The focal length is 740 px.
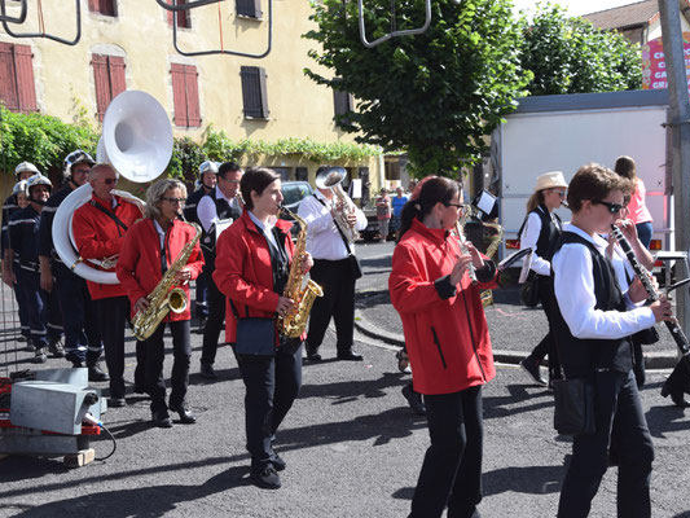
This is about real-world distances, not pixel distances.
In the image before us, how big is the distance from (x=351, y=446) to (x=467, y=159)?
8.28 meters

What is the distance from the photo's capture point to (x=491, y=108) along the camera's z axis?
1135cm

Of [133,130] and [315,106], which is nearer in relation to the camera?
[133,130]

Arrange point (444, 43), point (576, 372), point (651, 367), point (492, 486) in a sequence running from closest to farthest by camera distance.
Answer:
1. point (576, 372)
2. point (492, 486)
3. point (651, 367)
4. point (444, 43)

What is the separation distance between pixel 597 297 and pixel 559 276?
0.18m

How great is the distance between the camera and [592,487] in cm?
305

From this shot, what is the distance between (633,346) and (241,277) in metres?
2.13

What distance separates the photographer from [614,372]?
3.01 meters

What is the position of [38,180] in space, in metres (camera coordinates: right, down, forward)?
(-3.49, -0.89, 8.51)

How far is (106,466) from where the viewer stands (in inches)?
188

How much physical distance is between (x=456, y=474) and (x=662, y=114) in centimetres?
910

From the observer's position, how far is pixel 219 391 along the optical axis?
6.54 m

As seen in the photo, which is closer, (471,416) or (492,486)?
(471,416)

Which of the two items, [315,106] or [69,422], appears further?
[315,106]

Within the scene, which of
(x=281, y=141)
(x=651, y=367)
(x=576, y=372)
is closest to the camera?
(x=576, y=372)

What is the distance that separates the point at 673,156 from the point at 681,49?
3.03 feet

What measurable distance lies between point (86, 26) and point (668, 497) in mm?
22131

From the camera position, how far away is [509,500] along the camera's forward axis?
13.3 ft

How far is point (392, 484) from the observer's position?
4.33m

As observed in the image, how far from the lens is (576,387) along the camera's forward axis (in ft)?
9.71

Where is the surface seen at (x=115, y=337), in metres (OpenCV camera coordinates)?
(-1.82, 0.62, 5.94)

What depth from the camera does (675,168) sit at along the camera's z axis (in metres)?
6.61

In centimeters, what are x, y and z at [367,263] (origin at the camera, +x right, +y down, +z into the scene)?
(50, 10, 1674)
